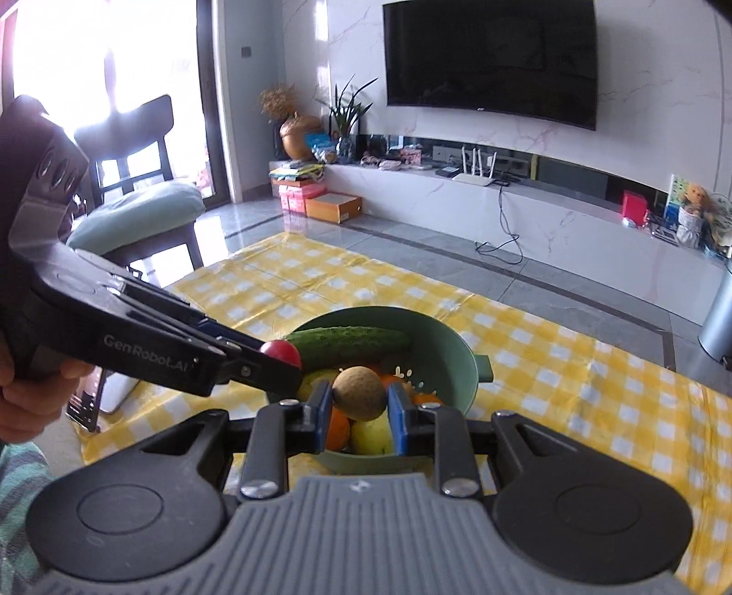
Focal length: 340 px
How far away from the viewer does pixel 277,200 sit? Tell me briefly.
Answer:
The camera is 257 centimetres from pixel 277,200.
At what distance from the camera does pixel 485,32 appear? Tell me briefly.
Answer:
122 centimetres, roughly.
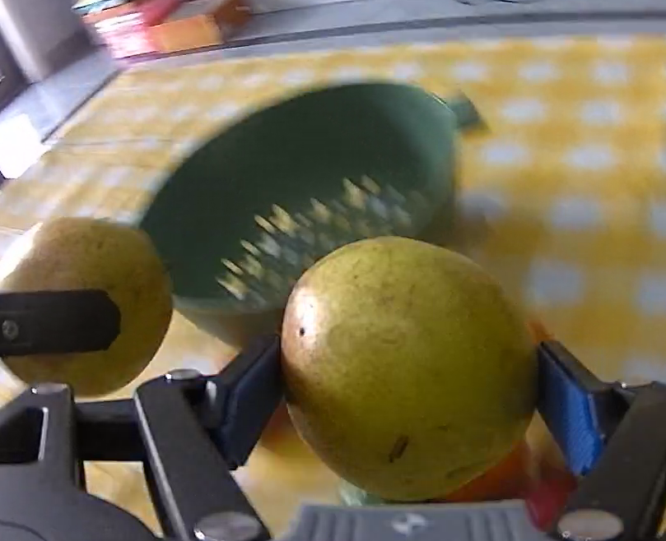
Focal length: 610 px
How far away from the viewer does pixel 339,382 sit? Tell me briefly.
Answer:
The camera is 11 centimetres from pixel 339,382.
At what distance from the camera does pixel 413,423 appear? Tell me briefly.
Answer:
11 centimetres, roughly.
